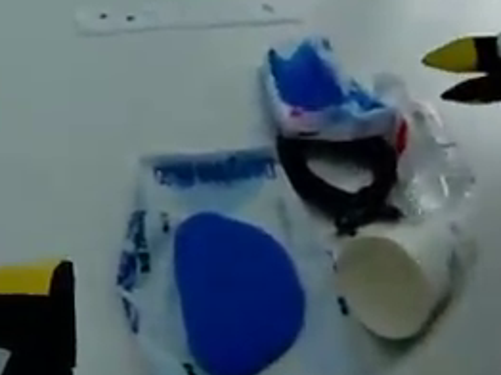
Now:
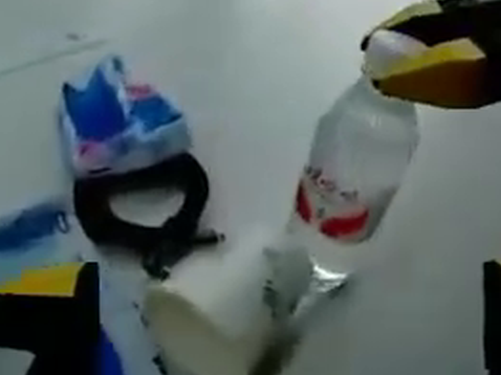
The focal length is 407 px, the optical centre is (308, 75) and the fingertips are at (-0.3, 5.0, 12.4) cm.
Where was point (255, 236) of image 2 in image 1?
[441, 214]
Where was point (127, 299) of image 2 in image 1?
[320, 247]
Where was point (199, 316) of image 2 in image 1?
[409, 264]
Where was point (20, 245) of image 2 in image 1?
[224, 182]
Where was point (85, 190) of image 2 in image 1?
[287, 148]
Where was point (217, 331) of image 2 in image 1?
[421, 279]
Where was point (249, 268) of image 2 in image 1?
[438, 237]
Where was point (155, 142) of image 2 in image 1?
[365, 121]
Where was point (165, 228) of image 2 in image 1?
[358, 195]
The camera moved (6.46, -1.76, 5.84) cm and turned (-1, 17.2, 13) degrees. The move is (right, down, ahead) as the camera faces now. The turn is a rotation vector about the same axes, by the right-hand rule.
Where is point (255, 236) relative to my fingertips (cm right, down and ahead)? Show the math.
In image 1: (441, 214)
Lens distortion: too large to triangulate
Depth ≈ 22.7 cm
Right of the camera ≈ -3.2 cm
Down from the camera ≈ 9.5 cm
From the fingertips = (right, down, depth) - fingertips = (-3.2, 9.5, 22.7) - (-0.3, 5.0, 12.4) = (-2.9, 4.5, 10.3) cm
Would the fingertips close on that exact spot? no
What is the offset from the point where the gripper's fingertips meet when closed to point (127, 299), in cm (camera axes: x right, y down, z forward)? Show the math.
In image 1: (320, 247)
Lens distortion: too large to triangulate
Depth ≈ 20.3 cm
Right of the camera ≈ -11.1 cm
Down from the camera ≈ 13.6 cm
From the fingertips = (right, down, depth) - fingertips = (-11.1, 13.6, 20.3) - (-0.3, 5.0, 12.4) = (-10.8, 8.6, 7.9) cm
Would the fingertips close on that exact spot? no
